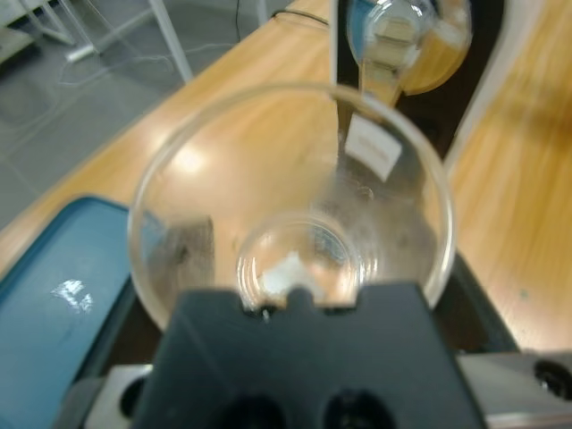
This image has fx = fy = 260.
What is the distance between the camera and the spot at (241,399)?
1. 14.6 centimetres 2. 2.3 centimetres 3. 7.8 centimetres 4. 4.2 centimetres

4

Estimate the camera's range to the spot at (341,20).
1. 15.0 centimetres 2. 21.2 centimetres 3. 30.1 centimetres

1

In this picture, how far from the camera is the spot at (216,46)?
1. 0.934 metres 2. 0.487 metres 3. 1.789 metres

3

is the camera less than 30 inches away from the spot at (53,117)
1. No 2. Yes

1

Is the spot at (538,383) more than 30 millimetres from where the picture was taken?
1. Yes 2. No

1

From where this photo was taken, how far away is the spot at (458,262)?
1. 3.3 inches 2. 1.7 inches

1

